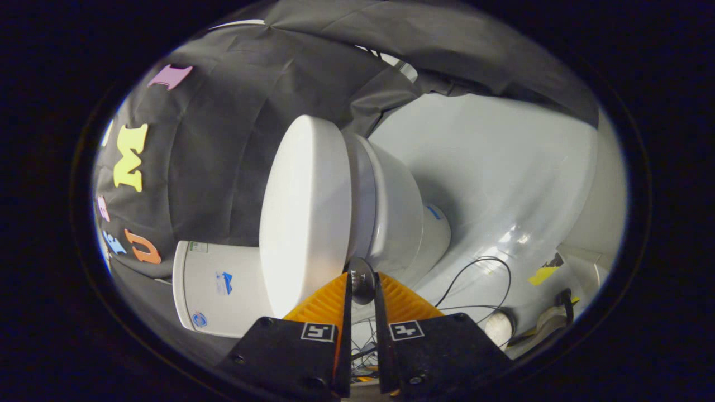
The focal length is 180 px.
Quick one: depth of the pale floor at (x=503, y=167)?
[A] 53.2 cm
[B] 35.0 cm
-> [B] 35.0 cm
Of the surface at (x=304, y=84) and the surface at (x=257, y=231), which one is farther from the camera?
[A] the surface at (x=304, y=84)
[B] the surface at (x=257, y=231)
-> [B] the surface at (x=257, y=231)
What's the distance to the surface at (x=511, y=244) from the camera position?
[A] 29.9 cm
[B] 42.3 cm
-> [A] 29.9 cm
